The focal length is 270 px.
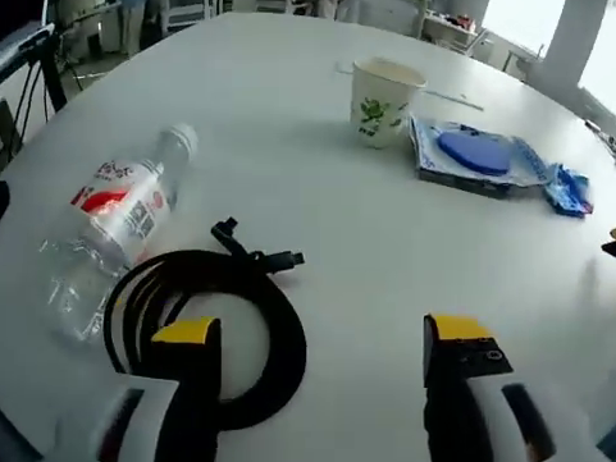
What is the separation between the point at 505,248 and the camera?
0.20m

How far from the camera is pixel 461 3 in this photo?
2972mm

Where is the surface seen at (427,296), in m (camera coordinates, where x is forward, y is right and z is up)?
(0.170, 0.081, -0.047)

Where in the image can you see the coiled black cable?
[211,312]

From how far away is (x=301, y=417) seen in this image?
0.12m

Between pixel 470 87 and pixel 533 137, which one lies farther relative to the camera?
pixel 470 87

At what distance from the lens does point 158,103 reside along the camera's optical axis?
28.6 cm

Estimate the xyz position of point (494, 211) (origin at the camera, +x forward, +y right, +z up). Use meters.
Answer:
(0.229, 0.191, 0.015)

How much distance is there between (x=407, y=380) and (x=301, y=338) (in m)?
0.07

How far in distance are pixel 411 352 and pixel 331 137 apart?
0.707 feet

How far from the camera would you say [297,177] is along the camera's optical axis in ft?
0.74

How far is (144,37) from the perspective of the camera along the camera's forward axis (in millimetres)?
2331

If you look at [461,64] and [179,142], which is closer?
[179,142]

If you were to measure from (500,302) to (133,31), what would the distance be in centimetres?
386.0

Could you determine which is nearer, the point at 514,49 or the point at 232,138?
the point at 232,138

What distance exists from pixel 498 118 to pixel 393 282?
45.1 centimetres

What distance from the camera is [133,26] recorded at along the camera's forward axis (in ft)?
6.68

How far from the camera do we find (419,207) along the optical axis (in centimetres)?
22.0
